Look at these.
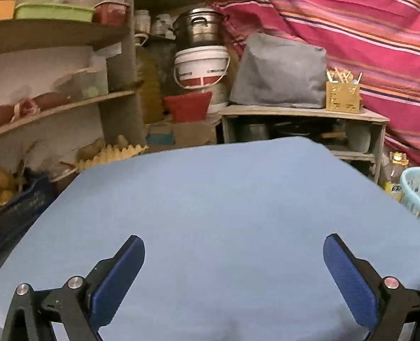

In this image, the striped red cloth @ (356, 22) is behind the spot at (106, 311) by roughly 77 cm.
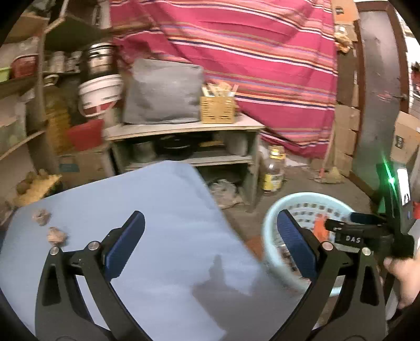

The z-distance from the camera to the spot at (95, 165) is 62 cm.
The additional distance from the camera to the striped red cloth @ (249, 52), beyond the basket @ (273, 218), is 61 cm.
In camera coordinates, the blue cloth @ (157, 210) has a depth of 33 cm.
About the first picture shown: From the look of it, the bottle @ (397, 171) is 89 cm from the camera.
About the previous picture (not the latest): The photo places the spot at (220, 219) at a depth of 33 cm.
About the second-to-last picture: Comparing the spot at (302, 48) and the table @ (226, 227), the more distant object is the spot at (302, 48).
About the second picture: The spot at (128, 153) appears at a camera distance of 85 cm.
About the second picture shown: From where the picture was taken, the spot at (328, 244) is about 6 cm away.
